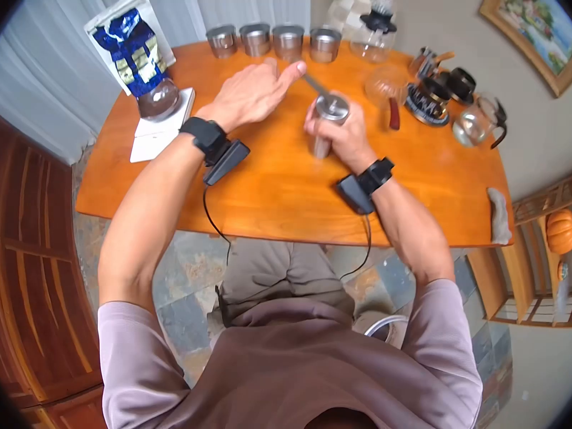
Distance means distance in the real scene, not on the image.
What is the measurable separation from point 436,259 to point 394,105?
294mm

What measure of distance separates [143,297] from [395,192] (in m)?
0.368

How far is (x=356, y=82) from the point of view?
443 millimetres

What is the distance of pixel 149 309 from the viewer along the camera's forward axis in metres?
0.185

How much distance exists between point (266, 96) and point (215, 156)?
0.097 metres

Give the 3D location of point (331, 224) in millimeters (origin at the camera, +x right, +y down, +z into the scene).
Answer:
(77, 16, 367)

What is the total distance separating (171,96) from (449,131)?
26.35 inches

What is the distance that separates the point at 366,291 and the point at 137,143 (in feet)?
3.618

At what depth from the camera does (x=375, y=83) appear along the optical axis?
1.280ft

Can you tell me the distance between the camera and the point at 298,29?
394mm

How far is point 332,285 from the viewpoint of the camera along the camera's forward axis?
0.522m

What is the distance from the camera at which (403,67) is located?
471mm

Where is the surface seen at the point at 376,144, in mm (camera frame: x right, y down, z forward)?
(183, -142, 404)

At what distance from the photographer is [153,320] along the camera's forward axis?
0.590 feet

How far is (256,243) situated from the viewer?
1.607 ft

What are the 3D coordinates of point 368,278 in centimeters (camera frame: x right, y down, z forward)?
(41.9, 32.9, 103.4)

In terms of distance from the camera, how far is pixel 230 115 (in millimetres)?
229
